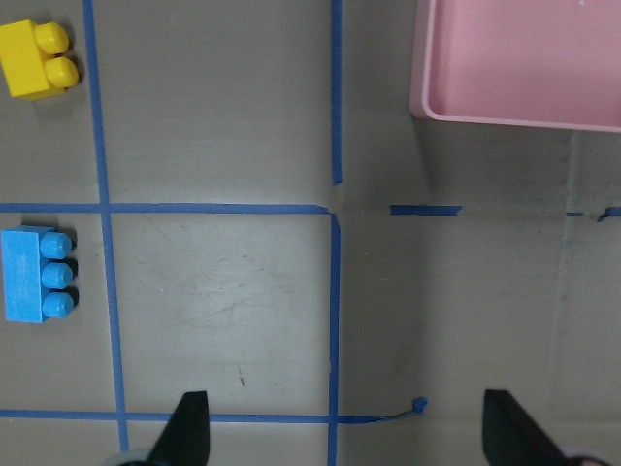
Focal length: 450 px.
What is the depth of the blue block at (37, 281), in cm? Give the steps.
Physical size ≈ 9.9 cm
Edges: (35, 228), (39, 323)
Size in pixels = sqrt((39 - 35)^2 + (323 - 228)^2) = 95 px
Depth = focal length * physical size / size in pixels = 450 * 9.9 / 95 = 46.9 cm
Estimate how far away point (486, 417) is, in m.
0.143
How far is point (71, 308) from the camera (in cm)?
48.0
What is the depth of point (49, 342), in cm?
50.1
